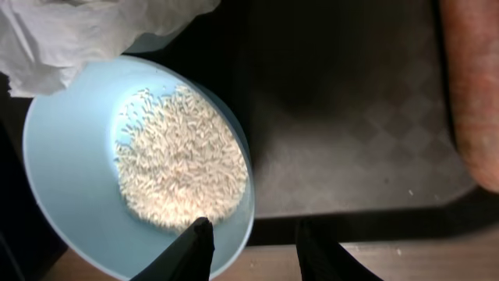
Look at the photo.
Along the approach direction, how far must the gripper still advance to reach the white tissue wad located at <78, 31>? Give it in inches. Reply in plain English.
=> 1.1in in the pointing direction.
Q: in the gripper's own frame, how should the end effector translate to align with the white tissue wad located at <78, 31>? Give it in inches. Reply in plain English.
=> The offset is 2.4in to the left and 2.7in up.
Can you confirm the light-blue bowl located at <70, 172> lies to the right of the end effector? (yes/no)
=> no
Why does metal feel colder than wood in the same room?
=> Metal conducts heat away from your skin faster than wood does.
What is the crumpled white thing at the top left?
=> A crumpled tissue or cloth
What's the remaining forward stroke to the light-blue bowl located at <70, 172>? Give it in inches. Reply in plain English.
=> 2.0in along the approach axis.
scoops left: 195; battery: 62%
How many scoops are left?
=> There are 195 scoops left.
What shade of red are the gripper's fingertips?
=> Black
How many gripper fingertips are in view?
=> There are two gripper fingertips in view.
